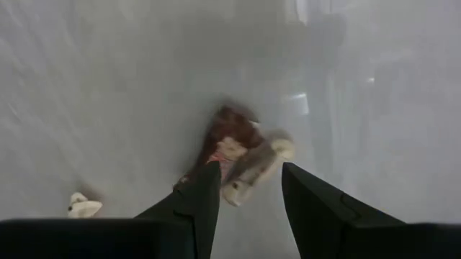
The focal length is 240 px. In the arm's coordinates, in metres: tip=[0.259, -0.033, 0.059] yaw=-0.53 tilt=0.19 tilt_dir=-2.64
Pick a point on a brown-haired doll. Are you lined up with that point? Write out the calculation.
Brown-haired doll: at (230, 137)
Where the gripper would land: (255, 110)
Error right in the picture ~ -0.016 m
Error up in the picture ~ -0.013 m
Picture right, in the arm's axes = (cos(yaw), sin(yaw)) = (cos(-0.53), sin(-0.53)) = (0.863, -0.506)
Picture up, in the arm's axes = (-sin(yaw), cos(yaw)) = (0.506, 0.863)
Move = error right * picture right + error up * picture up = -0.016 * (0.863, -0.506) + (-0.013) * (0.506, 0.863) = (-0.020, -0.003) m
Goal = tip + move = (0.259, -0.033) + (-0.020, -0.003) = (0.239, -0.036) m
Length of the move = sqrt((-0.020)**2 + (-0.003)**2) = 0.02022 m
Lined up (within 0.02 m)? 0.02022 >= 0.02, so no
